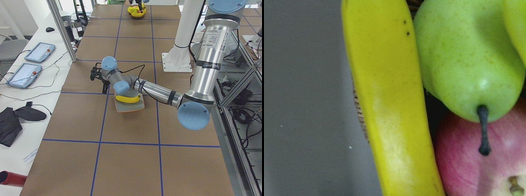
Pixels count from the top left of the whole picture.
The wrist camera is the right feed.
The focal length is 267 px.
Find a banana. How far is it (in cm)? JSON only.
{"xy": [388, 109], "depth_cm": 13.7}
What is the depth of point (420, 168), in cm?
15.0
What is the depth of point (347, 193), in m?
0.260
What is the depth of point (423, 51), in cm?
14.4
